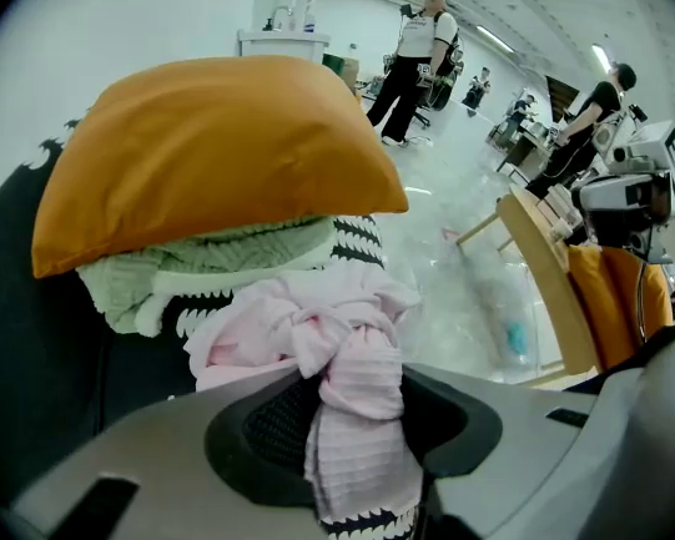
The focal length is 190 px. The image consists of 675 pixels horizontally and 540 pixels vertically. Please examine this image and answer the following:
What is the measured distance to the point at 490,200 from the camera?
4.883ft

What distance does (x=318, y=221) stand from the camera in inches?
12.28

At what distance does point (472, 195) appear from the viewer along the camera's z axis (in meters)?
1.432

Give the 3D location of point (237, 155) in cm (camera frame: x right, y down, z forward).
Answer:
(-9.5, -10.8, 15.2)

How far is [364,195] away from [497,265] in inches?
49.62

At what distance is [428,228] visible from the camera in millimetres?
1038

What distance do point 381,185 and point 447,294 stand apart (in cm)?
77.6

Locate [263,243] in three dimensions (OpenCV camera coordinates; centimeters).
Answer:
(-11.1, -3.9, 27.3)

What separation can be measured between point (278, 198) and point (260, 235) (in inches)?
3.71

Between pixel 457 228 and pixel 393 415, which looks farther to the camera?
pixel 457 228

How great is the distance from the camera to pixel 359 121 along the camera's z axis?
0.208m

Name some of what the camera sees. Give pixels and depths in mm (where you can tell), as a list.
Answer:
- knotted bulk [312,324]
- pale green knit [197,268]: 253 mm
- cloth [359,404]

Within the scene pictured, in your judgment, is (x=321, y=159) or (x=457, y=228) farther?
(x=457, y=228)

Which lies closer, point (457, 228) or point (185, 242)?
point (185, 242)

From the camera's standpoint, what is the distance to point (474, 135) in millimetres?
2013

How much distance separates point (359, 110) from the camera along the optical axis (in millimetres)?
226

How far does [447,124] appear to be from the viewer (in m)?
2.030

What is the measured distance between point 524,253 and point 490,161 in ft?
10.266
